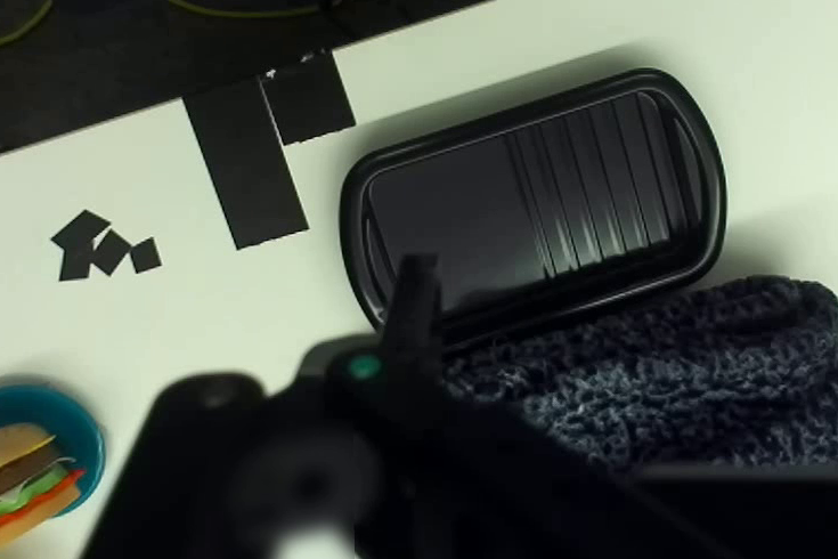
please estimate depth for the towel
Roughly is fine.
Depth: 52 cm.

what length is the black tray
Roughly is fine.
Approximately 27 cm.

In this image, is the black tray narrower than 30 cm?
Yep

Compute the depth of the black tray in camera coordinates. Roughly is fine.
58 cm.

